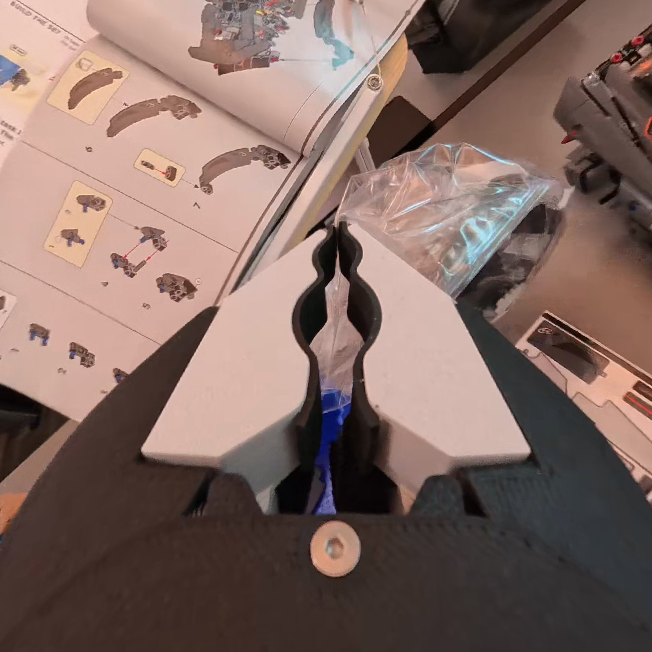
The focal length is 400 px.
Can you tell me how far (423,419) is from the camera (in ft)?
0.234

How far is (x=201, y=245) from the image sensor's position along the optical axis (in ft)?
0.927

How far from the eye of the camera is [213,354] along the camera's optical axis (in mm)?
84

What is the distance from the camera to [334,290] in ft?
0.529

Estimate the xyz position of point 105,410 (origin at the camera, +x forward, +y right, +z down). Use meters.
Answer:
(0.074, -0.038, 0.014)

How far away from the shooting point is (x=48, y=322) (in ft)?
0.981

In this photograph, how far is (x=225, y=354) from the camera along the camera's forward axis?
0.084m

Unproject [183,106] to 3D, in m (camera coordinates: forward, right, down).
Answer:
(0.284, -0.108, -0.168)

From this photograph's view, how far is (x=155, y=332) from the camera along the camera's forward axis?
29.5 centimetres

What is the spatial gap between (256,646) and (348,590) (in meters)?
0.011

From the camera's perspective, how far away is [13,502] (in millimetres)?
655

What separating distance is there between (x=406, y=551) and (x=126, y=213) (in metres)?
0.298

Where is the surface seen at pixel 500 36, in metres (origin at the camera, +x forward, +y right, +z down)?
(0.439, 0.215, -0.358)

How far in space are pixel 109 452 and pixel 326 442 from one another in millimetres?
293

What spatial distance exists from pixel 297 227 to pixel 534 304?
216 millimetres

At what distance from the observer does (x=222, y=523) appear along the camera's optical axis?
0.056 m
